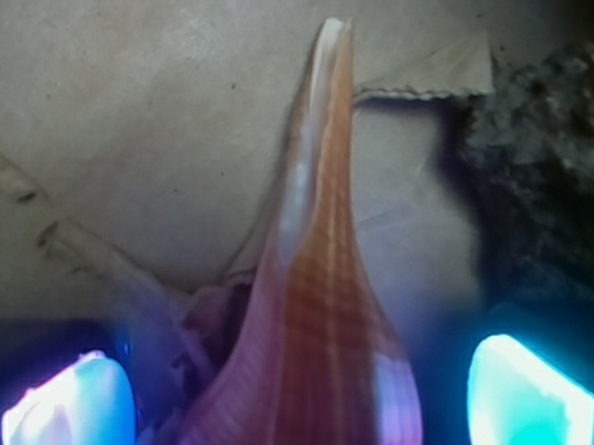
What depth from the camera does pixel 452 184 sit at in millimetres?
75

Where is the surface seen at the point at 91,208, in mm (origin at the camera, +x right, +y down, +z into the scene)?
(-29, -2, 60)

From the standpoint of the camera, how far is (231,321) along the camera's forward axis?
6.7cm

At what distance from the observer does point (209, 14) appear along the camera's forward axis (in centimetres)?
6.2

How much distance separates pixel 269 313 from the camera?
6.5cm

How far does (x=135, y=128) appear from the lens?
0.06m

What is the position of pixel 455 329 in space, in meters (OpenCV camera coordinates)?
(0.028, 0.019, 0.079)

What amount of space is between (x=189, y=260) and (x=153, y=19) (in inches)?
1.38

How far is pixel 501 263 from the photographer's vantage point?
0.07 m

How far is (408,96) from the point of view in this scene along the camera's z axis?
69mm

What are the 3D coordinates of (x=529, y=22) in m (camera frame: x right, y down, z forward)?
(0.041, -0.035, 0.075)

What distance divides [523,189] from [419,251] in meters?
0.02

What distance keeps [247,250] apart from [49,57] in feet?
0.13

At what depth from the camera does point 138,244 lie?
0.206 feet

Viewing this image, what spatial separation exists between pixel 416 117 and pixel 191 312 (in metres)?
0.05

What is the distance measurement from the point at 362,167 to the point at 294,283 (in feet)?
0.07

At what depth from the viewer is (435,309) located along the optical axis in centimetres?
7.8
